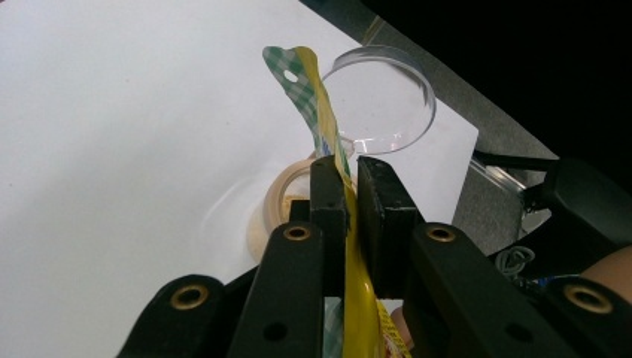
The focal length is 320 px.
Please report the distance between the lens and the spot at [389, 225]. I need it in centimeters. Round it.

8 centimeters or so.

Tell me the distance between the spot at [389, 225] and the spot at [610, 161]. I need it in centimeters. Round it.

Somewhere around 150 centimeters.

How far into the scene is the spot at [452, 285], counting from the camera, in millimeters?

58 millimeters from the camera.

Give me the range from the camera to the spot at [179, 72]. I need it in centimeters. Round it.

The spot at [179, 72] sits about 33 centimeters away.

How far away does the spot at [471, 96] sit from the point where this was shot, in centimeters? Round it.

It's 145 centimeters away.

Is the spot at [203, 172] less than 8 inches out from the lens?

No.

